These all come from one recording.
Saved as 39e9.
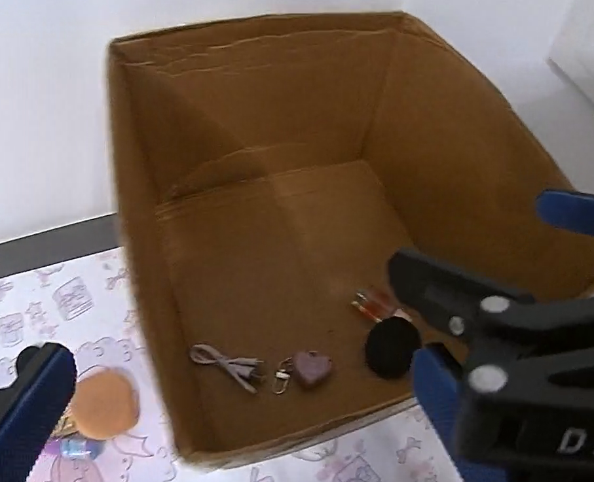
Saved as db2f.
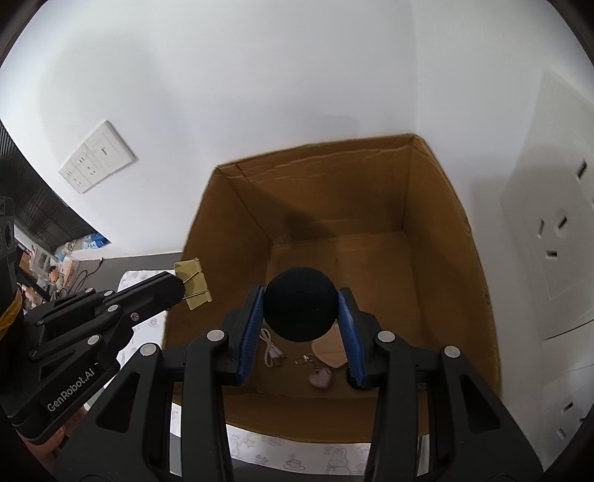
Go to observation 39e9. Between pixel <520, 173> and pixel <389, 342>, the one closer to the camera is pixel <520, 173>.
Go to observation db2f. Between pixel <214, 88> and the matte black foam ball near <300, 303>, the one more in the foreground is the matte black foam ball near <300, 303>.
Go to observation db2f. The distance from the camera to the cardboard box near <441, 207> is 19.7 centimeters.
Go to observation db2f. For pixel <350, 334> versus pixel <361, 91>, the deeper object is pixel <361, 91>.
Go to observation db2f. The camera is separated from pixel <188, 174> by 30.7 centimeters.
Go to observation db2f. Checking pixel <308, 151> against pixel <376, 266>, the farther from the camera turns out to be pixel <376, 266>.
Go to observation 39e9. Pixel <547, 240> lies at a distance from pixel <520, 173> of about 5.2 centimeters.
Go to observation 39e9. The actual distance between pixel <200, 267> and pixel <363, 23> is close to 27.4 centimeters.
